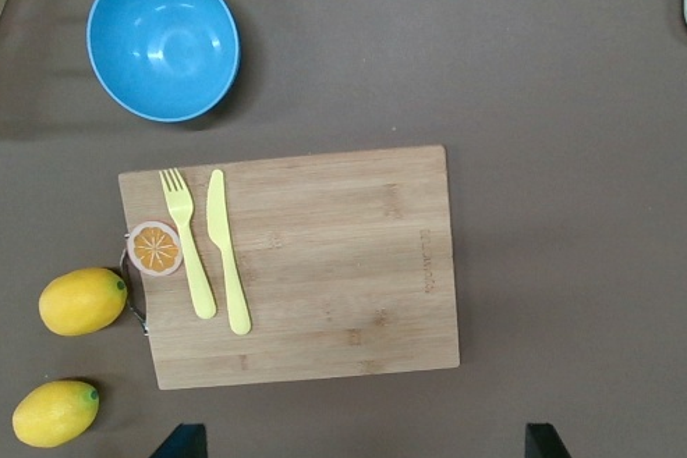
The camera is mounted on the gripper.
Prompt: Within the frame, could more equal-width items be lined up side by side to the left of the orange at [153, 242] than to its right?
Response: no

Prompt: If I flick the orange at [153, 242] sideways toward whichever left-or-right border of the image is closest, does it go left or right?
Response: left

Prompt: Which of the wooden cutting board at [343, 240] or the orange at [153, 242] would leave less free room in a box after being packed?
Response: the wooden cutting board

